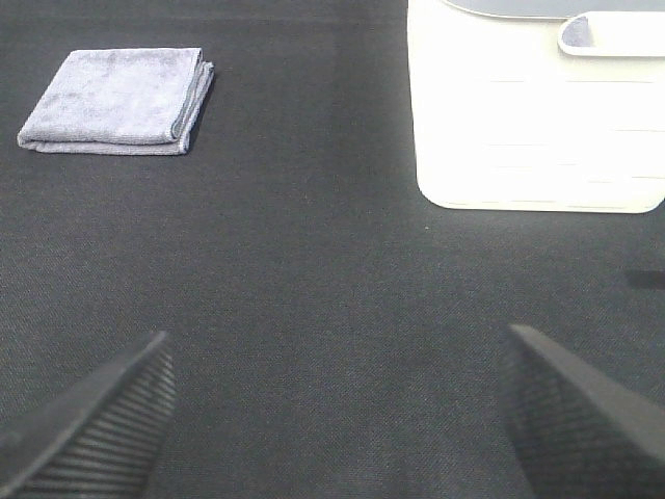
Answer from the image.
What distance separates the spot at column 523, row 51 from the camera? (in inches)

The camera is 13.4 inches from the spot at column 523, row 51.

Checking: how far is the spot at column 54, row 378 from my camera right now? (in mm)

It's about 379 millimetres away.

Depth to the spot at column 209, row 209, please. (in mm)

Approximately 479 millimetres.

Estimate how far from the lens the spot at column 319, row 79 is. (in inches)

23.7 inches, roughly.

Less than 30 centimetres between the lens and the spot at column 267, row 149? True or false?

False.

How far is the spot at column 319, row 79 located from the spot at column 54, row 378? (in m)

It comes to 0.404 metres.

